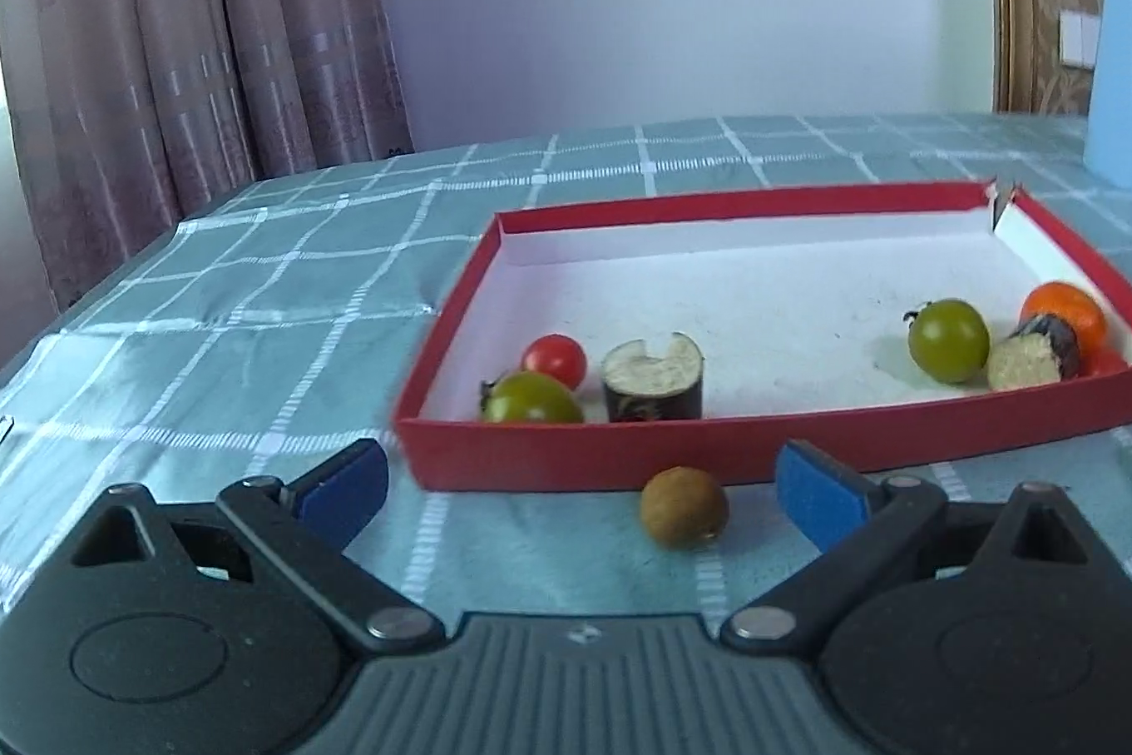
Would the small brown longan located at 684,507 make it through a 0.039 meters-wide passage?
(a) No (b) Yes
(b)
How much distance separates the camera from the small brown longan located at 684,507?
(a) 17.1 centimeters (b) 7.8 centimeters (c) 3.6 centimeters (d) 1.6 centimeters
(a)
